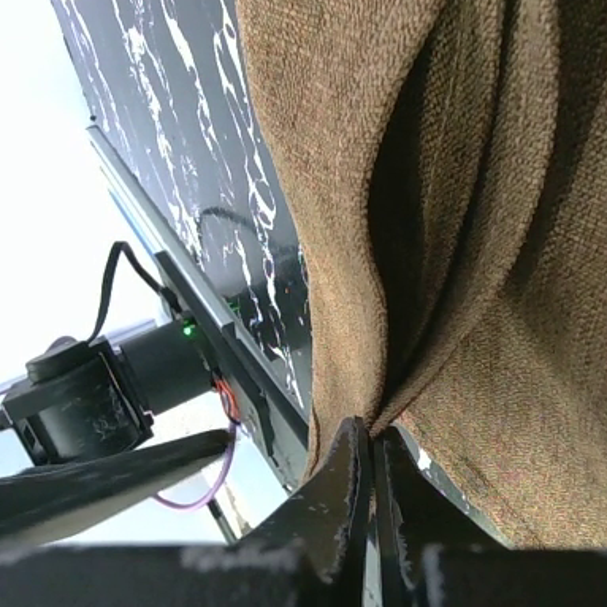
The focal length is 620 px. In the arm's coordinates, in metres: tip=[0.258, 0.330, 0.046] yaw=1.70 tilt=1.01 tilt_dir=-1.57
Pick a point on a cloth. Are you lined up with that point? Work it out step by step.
Cloth: pixel (584, 186)
Going straight down, the gripper lands at: (462, 386)
Gap right in the picture ≈ 0.024 m
Gap up in the picture ≈ 0.067 m
Picture right, in the arm's axes = (cos(yaw), sin(yaw)) = (cos(1.70), sin(1.70)) = (-0.129, 0.992)
Picture up, in the arm's axes = (-sin(yaw), cos(yaw)) = (-0.992, -0.129)
Move = gap right × picture right + gap up × picture up = 0.024 × (-0.129, 0.992) + 0.067 × (-0.992, -0.129) = (-0.070, 0.015) m
New position = tip + move = (0.258, 0.330) + (-0.070, 0.015) = (0.188, 0.345) m
Length of the move = √((-0.070)² + 0.015²) = 0.072 m
Lined up (within 0.02 m)? 0.072 ≥ 0.02, so no
